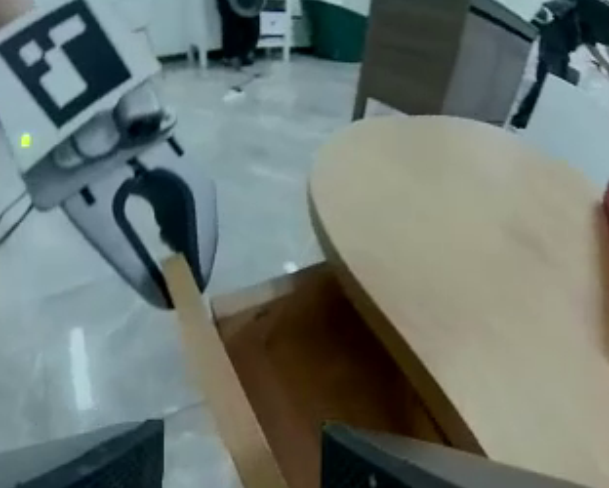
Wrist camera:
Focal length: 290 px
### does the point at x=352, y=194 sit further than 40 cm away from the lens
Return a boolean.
false

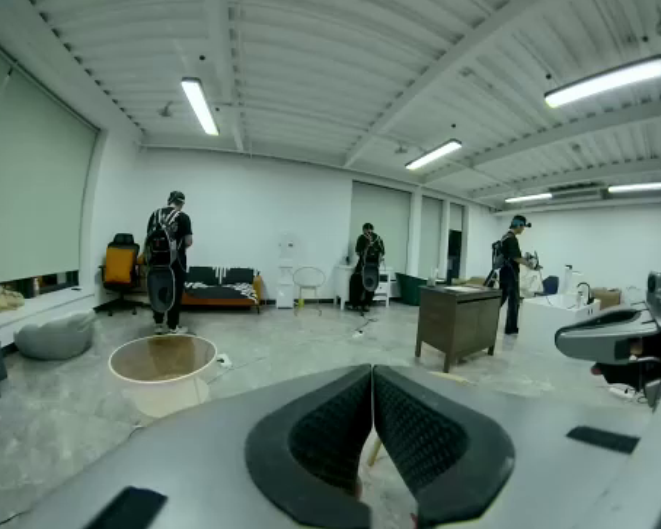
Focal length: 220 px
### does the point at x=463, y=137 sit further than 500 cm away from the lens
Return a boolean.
false

